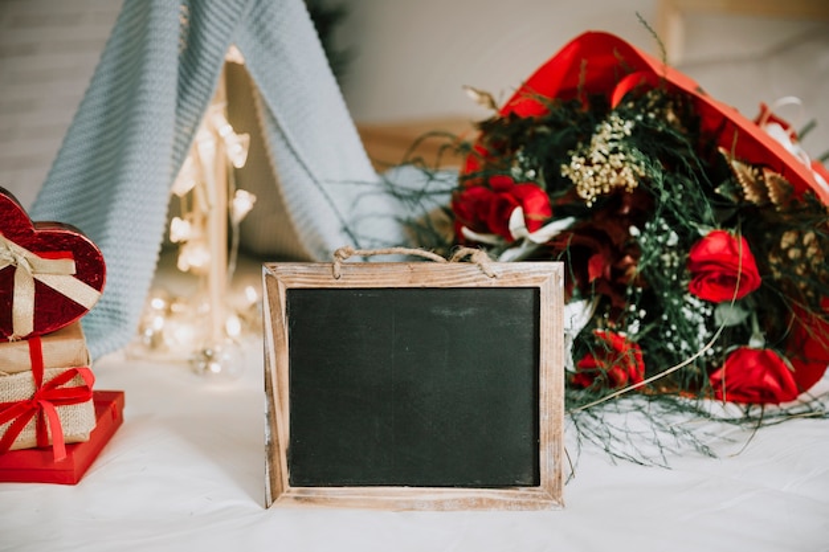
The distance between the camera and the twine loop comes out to 73.0 cm.
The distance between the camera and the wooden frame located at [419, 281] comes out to 72.8 cm.
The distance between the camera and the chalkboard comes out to 73.7 cm.
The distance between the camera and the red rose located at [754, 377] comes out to 93.2 cm.
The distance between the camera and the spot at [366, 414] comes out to 73.5 cm.
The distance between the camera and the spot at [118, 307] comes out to 99.8 cm.
